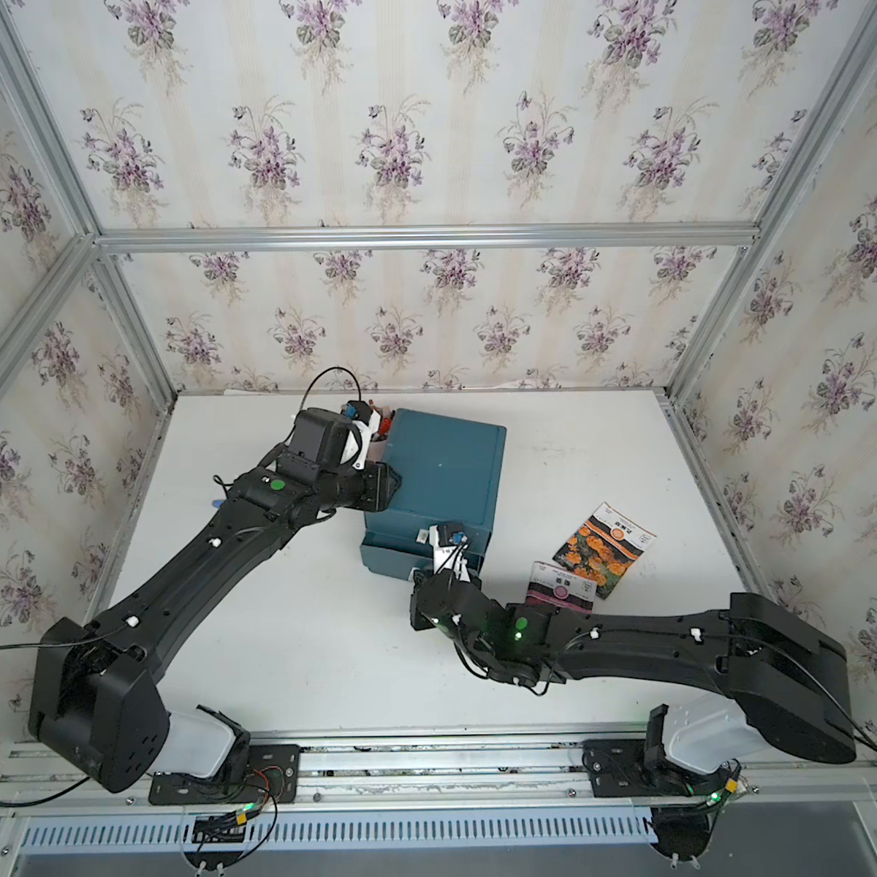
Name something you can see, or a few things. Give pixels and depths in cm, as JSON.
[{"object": "white slotted cable duct", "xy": [617, 824], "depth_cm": 71.4}, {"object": "aluminium base rail", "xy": [411, 768], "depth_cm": 76.4}, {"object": "aluminium frame back bar", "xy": [320, 234], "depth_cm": 96.9}]
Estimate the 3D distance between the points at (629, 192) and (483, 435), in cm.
51.3
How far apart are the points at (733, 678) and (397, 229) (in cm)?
83.4
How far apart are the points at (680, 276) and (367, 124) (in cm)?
66.6
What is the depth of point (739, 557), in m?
1.006
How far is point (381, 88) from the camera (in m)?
0.813
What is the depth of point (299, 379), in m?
1.236
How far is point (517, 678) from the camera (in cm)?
58.0
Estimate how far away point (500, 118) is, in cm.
84.9
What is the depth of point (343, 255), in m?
1.017
